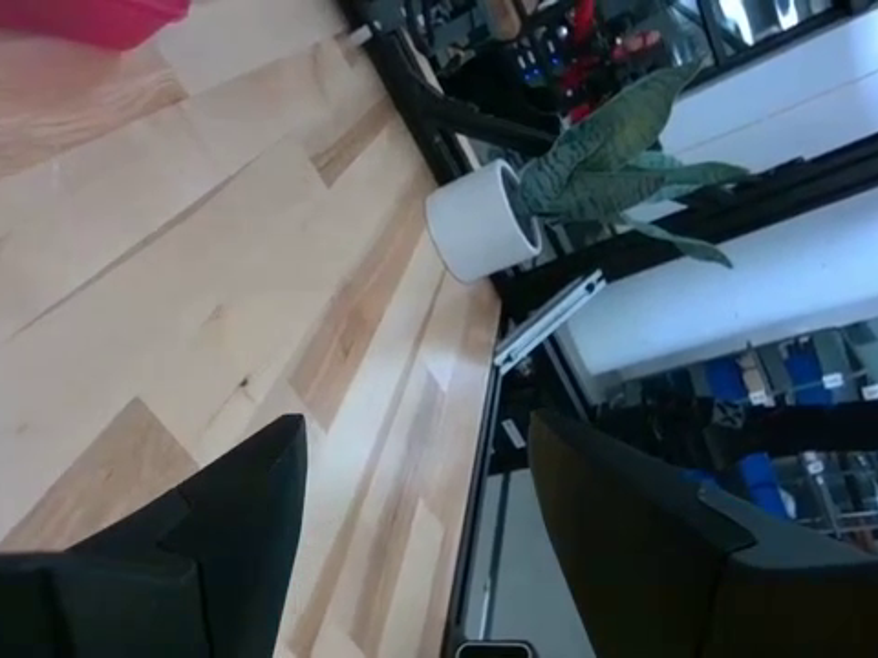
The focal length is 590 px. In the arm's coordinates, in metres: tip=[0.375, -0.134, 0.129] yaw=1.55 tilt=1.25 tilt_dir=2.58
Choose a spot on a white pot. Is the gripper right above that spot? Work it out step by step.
White pot: pixel (483, 244)
Where the gripper would land: (3, 548)
Offset right in the image: about 0.297 m
Offset up in the image: about 0.325 m
Image right, in the arm's axes = (cos(yaw), sin(yaw)) = (cos(1.55), sin(1.55)) = (0.021, 1.000)
Image up, in the arm's axes = (-sin(yaw), cos(yaw)) = (-1.000, 0.021)
Move = offset right * image right + offset up * image up = 0.297 * (0.021, 1.000) + 0.325 * (-1.000, 0.021) = (-0.319, 0.304) m
Goal = tip + move = (0.375, -0.134) + (-0.319, 0.304) = (0.056, 0.170) m
Distance to move = sqrt((-0.319)^2 + 0.304^2) = 0.441 m
Lined up (within 0.02 m)? 0.441 >= 0.02, so no
